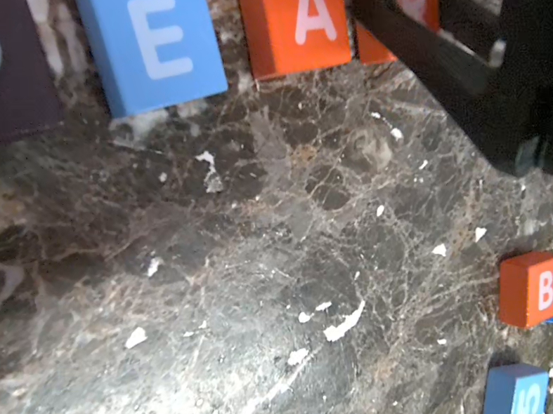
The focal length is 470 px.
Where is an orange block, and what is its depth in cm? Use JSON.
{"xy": [292, 6], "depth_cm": 13.9}
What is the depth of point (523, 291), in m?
0.229
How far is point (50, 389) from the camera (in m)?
0.127
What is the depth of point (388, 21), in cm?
13.9
